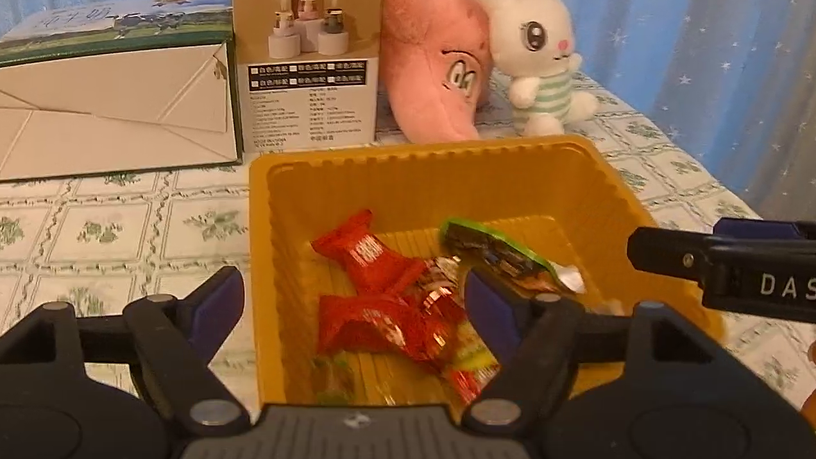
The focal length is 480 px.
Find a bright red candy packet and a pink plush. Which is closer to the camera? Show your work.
Bright red candy packet: pixel (373, 267), depth ≈ 30.9 cm
Pink plush: pixel (433, 61), depth ≈ 46.2 cm
Comparison: 30.9 < 46.2
Closer to the camera: bright red candy packet
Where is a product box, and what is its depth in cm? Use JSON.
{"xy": [131, 84], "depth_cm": 38.2}
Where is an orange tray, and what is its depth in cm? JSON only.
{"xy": [552, 194], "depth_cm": 38.0}
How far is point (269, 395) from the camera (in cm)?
19.1
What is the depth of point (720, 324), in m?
0.219
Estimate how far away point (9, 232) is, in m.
0.340
